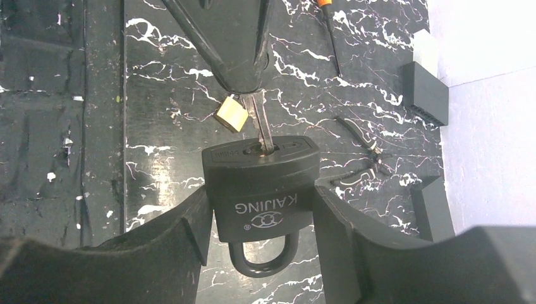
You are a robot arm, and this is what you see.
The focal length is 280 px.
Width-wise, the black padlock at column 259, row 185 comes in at 47 millimeters.
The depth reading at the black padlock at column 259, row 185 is 124 millimeters.
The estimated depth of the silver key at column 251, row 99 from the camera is 117 millimeters.
